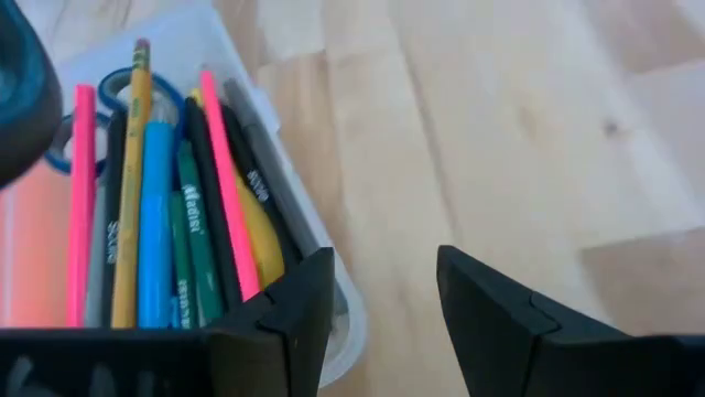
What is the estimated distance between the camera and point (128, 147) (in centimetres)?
14.3

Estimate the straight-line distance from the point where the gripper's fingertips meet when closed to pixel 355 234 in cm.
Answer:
5.2

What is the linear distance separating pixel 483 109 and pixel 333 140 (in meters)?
0.076

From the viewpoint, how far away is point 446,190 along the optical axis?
6.29 inches

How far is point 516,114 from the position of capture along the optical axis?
0.551 feet

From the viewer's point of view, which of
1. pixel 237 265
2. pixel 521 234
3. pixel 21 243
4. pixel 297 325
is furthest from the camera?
pixel 21 243

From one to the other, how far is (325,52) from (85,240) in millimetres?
156

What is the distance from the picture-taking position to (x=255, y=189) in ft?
0.472

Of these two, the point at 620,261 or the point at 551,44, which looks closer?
the point at 620,261

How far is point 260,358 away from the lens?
0.045 meters

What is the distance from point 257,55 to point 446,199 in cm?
15.2

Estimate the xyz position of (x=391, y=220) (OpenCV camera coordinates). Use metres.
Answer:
(0.016, 0.008, 0.159)

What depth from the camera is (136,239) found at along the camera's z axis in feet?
0.429

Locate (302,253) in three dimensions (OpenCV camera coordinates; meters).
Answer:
(-0.020, 0.019, 0.136)

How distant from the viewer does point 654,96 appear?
6.18 inches

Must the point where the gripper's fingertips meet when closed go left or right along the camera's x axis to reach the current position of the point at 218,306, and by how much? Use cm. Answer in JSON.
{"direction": "left", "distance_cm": 5.6}

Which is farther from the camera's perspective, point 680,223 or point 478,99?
point 478,99

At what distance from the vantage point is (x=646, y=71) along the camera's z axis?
163 millimetres

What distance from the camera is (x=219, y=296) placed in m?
0.122

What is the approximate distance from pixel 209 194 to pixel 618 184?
16.5 centimetres

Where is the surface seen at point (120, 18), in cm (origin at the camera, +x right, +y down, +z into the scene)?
(-18.6, -14.6, 28.0)

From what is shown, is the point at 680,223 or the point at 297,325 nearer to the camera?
the point at 297,325

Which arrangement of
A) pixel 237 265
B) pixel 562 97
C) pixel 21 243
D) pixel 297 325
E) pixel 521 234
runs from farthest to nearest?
1. pixel 21 243
2. pixel 562 97
3. pixel 521 234
4. pixel 237 265
5. pixel 297 325

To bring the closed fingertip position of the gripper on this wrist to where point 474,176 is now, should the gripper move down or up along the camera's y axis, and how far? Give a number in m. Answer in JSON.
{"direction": "up", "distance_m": 0.030}

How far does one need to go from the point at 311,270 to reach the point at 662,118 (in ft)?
0.546

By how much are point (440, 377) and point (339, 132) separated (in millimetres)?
121

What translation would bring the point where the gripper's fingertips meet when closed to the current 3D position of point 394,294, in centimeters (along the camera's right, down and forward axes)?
(0.6, 1.9, 3.6)
